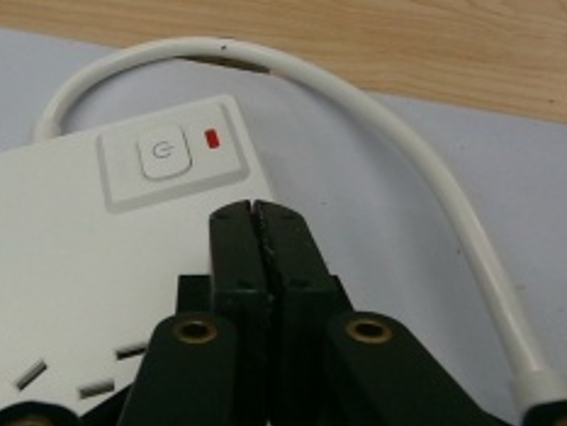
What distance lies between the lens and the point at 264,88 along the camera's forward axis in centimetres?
18.9

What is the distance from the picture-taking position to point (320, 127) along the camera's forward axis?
0.591 ft

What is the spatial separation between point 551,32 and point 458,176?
108mm

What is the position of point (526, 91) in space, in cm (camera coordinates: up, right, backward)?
(4.7, 9.2, -21.9)

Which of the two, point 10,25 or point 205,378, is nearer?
point 205,378

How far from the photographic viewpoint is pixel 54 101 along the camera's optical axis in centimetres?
17.4

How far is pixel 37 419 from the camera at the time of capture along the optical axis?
0.057 m

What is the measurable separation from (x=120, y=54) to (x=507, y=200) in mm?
139

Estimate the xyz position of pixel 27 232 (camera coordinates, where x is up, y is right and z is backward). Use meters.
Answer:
(-0.005, -0.066, -0.128)

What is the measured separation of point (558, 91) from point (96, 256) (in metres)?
0.186

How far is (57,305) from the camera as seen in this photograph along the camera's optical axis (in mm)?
118

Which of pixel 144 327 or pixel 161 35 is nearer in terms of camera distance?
pixel 144 327

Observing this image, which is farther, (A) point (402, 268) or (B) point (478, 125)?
(B) point (478, 125)

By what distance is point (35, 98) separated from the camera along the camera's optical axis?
0.188 meters

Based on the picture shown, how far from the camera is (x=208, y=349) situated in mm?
67

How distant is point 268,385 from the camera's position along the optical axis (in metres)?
0.080

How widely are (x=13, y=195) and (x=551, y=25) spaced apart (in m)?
0.224

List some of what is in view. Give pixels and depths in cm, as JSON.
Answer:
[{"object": "lit red lamp", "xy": [212, 139], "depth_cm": 14.3}]
